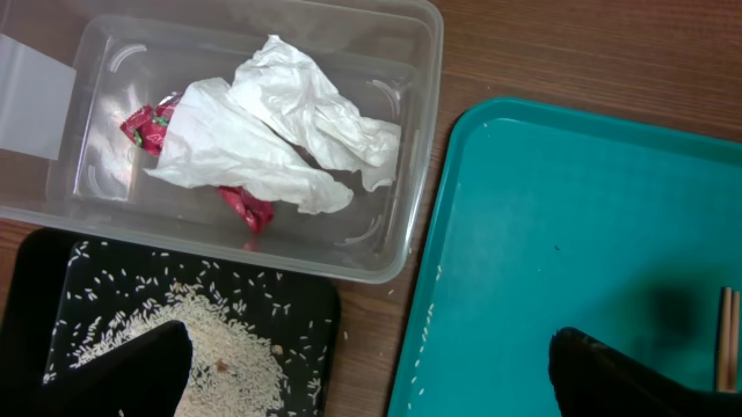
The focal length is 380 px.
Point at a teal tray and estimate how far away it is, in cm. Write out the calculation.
Pixel: (586, 233)
Endpoints: (425, 251), (717, 310)
Size in the image = √((717 − 425)² + (310 − 251)²) = 298 px
Physical size ≈ 25.2 cm
Depth = focal length × physical size / size in the image = 380 × 25.2 / 298 = 32.1 cm
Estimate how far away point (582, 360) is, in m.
0.082
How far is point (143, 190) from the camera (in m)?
0.344
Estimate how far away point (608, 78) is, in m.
0.336
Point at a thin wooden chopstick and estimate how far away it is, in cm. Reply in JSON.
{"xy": [725, 326], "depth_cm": 31.1}
